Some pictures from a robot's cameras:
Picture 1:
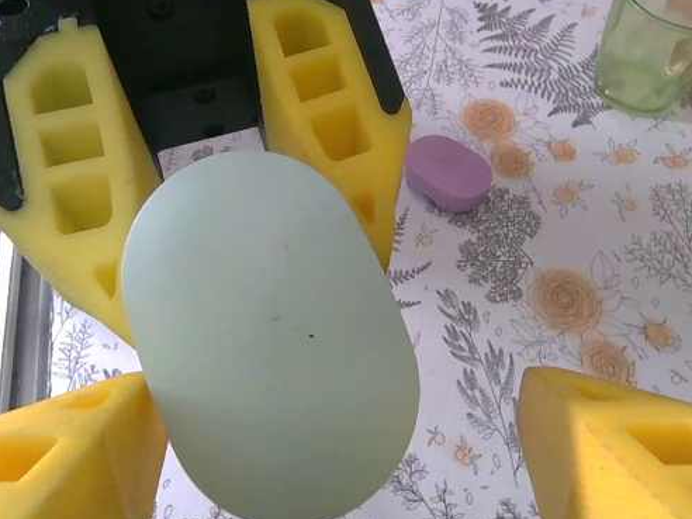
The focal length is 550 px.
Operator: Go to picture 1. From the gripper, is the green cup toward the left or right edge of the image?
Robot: right
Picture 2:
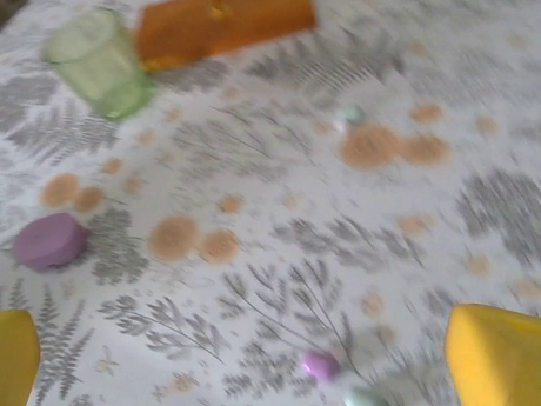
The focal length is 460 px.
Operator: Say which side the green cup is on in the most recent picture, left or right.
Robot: left
